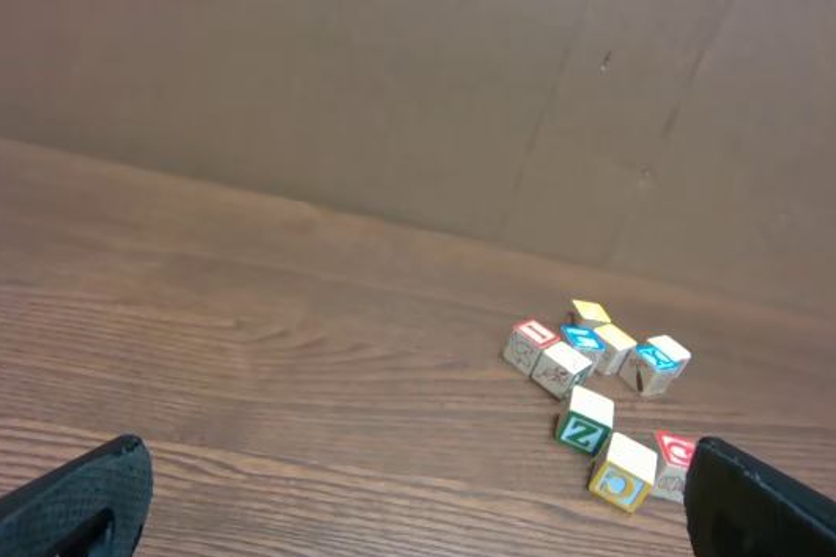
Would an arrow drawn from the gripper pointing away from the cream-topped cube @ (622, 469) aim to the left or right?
left

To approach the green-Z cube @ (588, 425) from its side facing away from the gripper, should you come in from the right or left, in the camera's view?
right

